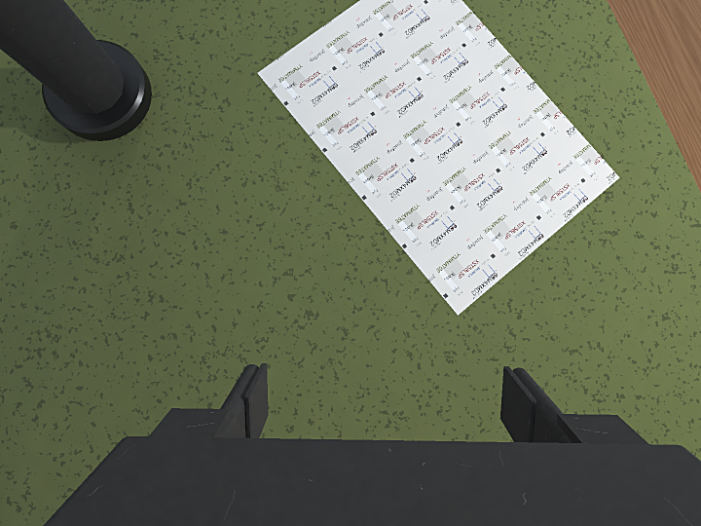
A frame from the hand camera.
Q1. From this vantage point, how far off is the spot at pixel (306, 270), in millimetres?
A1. About 417 mm.

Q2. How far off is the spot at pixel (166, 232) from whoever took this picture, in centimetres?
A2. About 41.5 cm.

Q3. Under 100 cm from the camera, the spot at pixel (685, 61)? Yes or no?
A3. No.

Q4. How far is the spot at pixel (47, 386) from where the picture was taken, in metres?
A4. About 0.392 m.

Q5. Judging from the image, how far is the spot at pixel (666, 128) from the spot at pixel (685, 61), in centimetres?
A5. About 125.7 cm.

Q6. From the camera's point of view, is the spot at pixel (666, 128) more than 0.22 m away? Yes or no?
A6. Yes.

